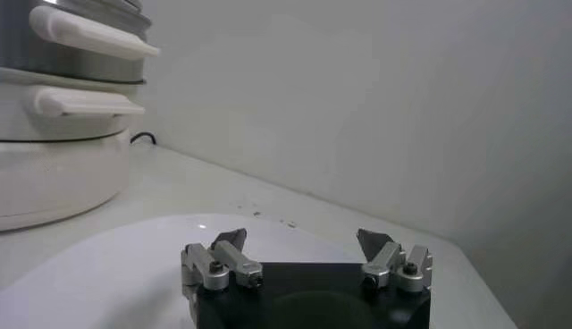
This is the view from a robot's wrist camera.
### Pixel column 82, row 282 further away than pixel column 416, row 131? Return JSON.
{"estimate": false}

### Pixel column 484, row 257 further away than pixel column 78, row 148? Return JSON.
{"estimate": true}

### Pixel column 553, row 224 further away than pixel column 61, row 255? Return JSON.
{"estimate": true}

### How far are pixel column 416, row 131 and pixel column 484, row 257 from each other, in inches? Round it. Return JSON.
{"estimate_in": 10}

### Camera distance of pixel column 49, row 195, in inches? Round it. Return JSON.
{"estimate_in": 11}

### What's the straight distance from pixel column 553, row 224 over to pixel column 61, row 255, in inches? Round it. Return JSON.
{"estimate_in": 25}

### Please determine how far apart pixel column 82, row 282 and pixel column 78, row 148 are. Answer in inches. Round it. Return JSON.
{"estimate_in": 5}

